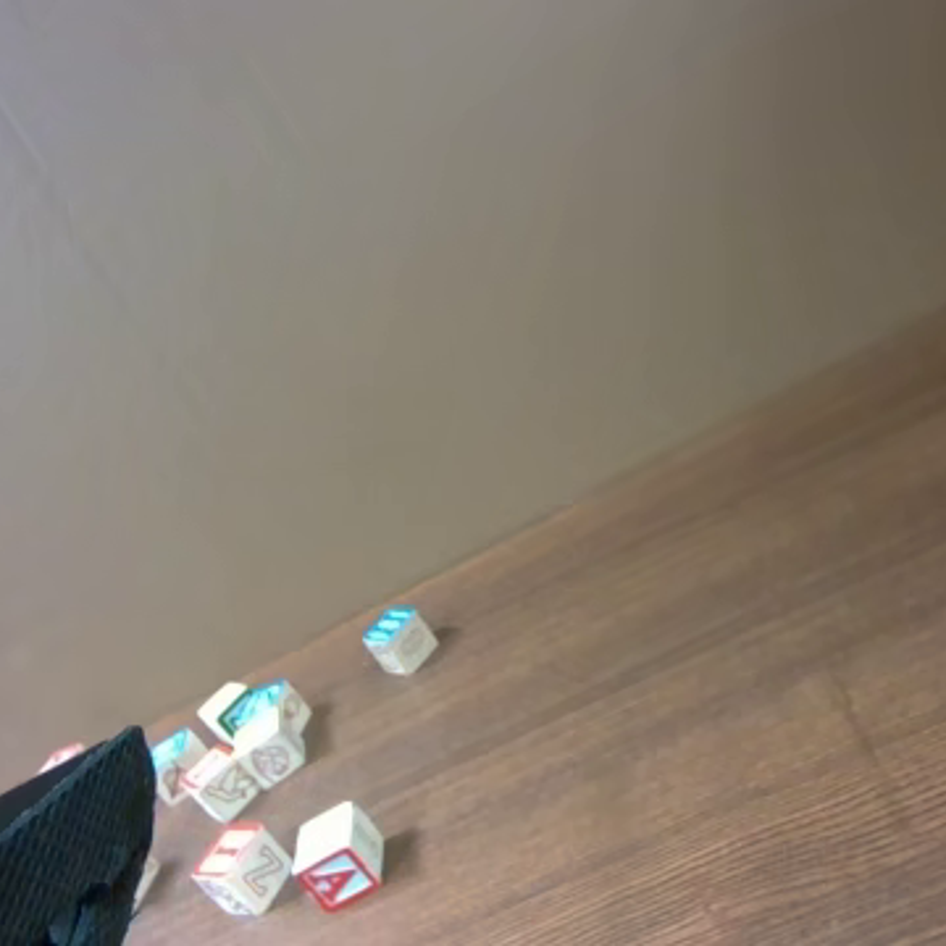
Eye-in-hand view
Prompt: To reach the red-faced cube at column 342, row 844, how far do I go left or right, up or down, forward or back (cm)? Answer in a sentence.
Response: For the jaws to reach the red-faced cube at column 342, row 844, they need to travel 10.0 cm left, 23.7 cm down and 20.2 cm forward.

